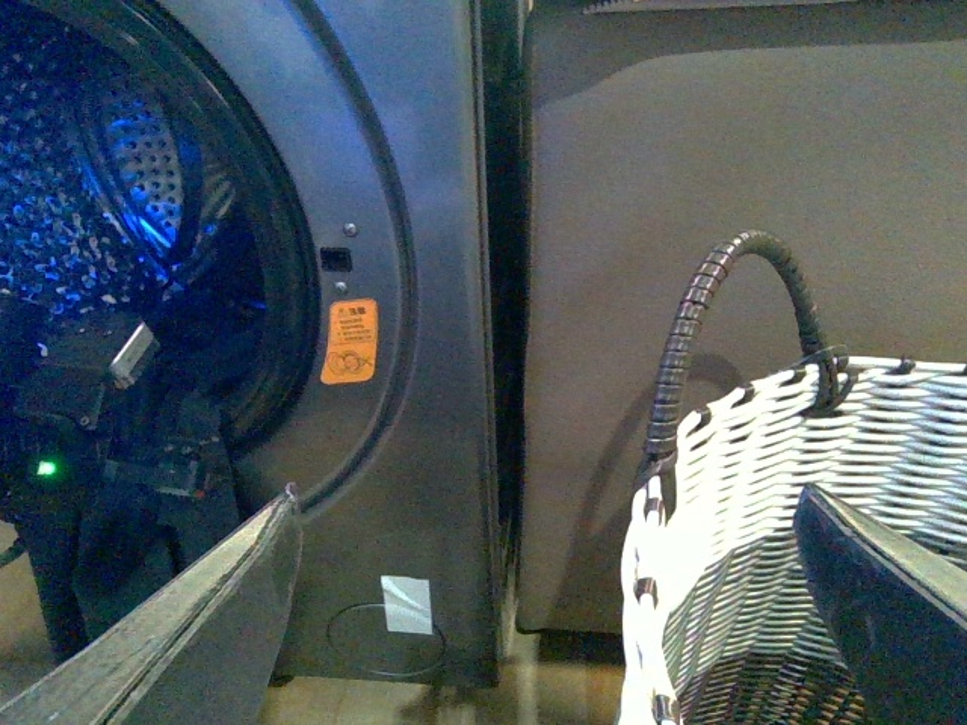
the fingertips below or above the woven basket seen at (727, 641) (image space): Above.
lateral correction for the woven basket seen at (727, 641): Right.
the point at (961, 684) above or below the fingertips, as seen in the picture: Below.
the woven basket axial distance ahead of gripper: 190 millimeters.
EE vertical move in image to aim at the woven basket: Down.
